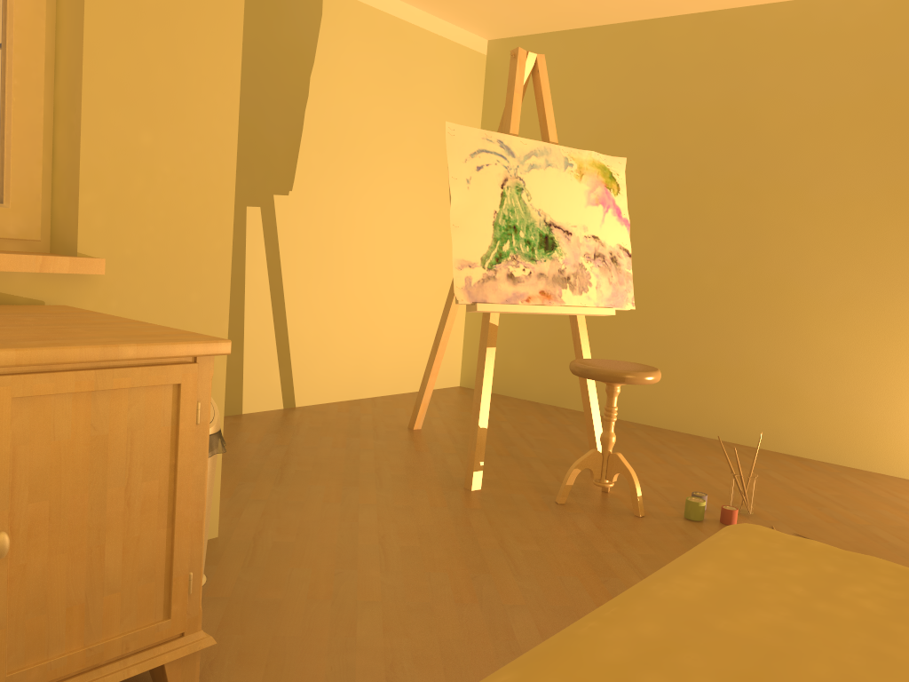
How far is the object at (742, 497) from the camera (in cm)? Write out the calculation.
Edge pixels: (755, 475), (751, 515)
Real size ≈ 15.7 cm
Size in pixels = √((755 - 751)² + (515 - 475)²) = 40 px
Focal length ≈ 790 px
Depth = focal length · real size / size in pixels = 790 · 15.7 / 40 = 310.1 cm
